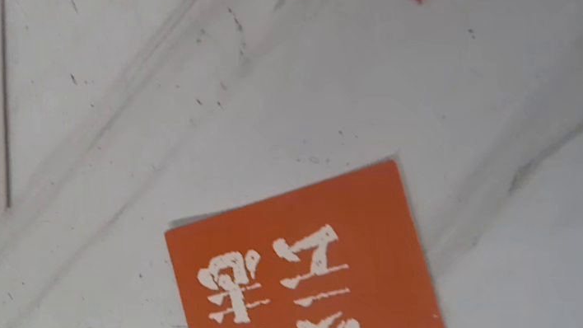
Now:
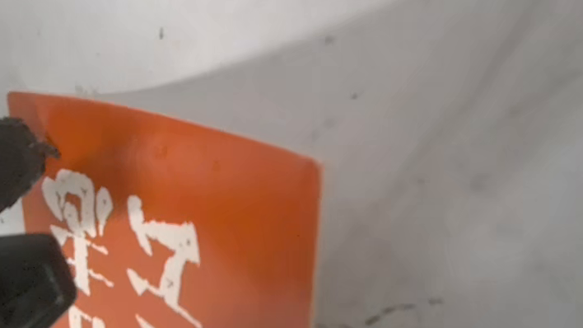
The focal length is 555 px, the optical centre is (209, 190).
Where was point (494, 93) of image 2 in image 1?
[437, 257]
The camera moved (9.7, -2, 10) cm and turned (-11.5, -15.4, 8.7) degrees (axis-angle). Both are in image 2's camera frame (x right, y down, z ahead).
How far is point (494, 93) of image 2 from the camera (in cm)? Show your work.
In image 1: (437, 257)
Lens distortion: small, but non-square pixels can throw off triangulation
Depth ≈ 7.3 cm
